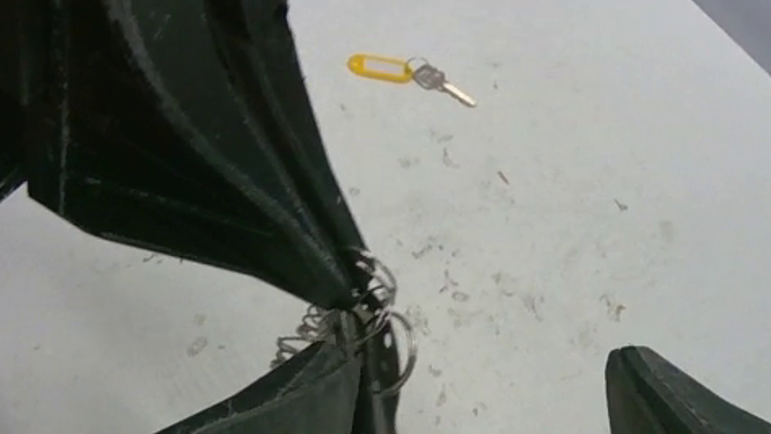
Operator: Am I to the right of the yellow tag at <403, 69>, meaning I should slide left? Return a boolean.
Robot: true
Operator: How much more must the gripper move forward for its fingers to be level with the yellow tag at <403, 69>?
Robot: 38.5 cm
